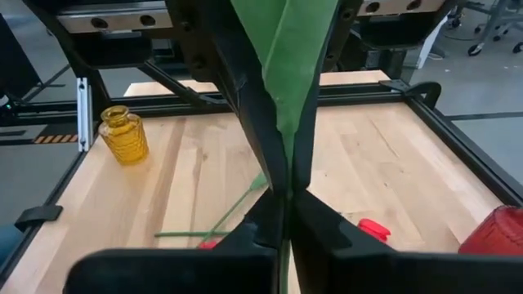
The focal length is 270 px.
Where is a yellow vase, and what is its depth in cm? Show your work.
Position in the image: (120, 130)
Opposite edges: (108, 108), (142, 160)
Apparent size = √((142 - 108)² + (160 - 108)²) = 62 px
Real size ≈ 11.2 cm
Depth = focal length × real size / apparent size = 270 × 11.2 / 62 = 48.8 cm
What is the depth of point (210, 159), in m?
0.51
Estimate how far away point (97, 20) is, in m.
0.11
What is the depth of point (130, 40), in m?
0.14
